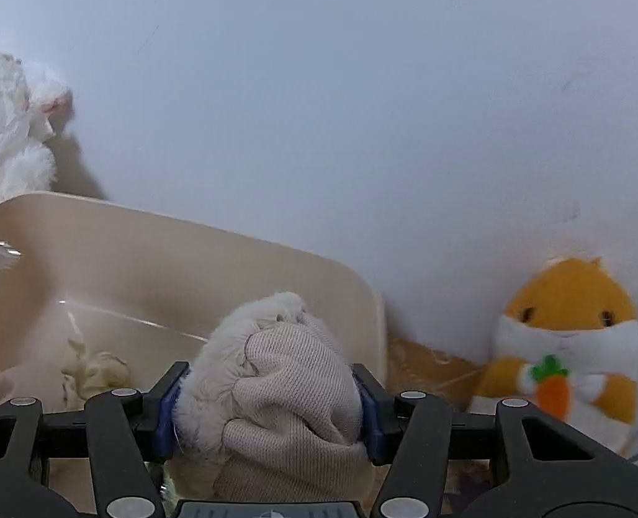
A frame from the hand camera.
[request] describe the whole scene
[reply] A two-fingered black gripper is squeezing a soft, ribbed beige item with fluffy material on one side. Behind it is a beige bin with some pale crumpled items inside, set against a plain pale wall. An orange and white plush with a carrot sits at the right, and something white and fluffy is at the upper left.
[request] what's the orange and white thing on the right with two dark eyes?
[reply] A plush toy animal
[request] What distance is the orange hamster plush @ (566,347) from the camera at? Answer in a sentence.
[reply] Looking through the camera, the orange hamster plush @ (566,347) is about 251 millimetres away.
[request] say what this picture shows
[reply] A black gripper holds a bundled beige fabric item with fuzzy trim in front of a beige plastic bin, with a plush toy off to the right.
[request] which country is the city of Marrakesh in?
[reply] Morocco
